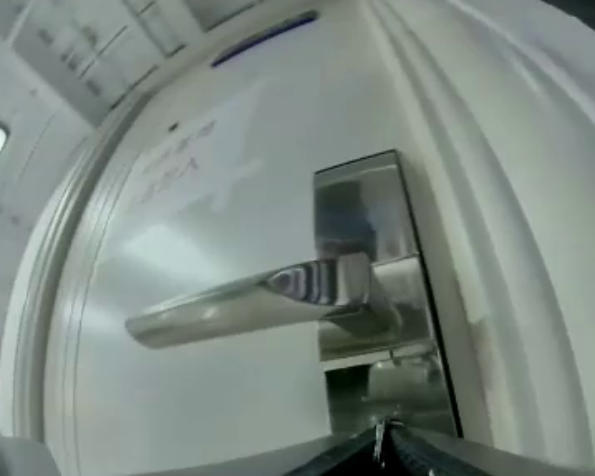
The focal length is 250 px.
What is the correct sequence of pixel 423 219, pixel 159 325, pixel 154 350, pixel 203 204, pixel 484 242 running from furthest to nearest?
pixel 203 204
pixel 154 350
pixel 423 219
pixel 159 325
pixel 484 242

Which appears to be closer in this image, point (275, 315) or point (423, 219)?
point (275, 315)

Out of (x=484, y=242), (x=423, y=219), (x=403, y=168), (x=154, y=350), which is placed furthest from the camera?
(x=154, y=350)

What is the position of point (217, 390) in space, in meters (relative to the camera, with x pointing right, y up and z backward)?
(-0.065, -0.106, -0.167)

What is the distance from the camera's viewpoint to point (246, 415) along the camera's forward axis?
146 mm

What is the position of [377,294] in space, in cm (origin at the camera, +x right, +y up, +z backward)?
(3.5, -2.5, -10.6)

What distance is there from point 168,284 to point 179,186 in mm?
145

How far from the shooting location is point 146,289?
27.5 cm

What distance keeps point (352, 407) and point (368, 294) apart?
6.9cm

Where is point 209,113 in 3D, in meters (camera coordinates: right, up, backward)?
(-0.155, 0.213, -0.444)

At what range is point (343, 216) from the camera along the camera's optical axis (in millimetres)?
175

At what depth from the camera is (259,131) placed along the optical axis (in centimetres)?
31.6

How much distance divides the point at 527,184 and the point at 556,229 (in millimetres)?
29

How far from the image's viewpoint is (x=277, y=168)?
0.256m

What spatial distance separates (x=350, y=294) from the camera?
0.282 ft

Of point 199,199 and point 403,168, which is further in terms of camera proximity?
point 199,199

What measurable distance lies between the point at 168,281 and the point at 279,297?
8.16 inches

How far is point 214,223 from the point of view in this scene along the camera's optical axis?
26.1 centimetres

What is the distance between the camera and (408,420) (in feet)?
0.291

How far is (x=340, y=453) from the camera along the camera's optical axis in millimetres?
66

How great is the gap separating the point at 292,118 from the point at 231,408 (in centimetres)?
29.2

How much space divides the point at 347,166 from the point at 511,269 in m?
0.148

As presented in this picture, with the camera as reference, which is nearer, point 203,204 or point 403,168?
point 403,168
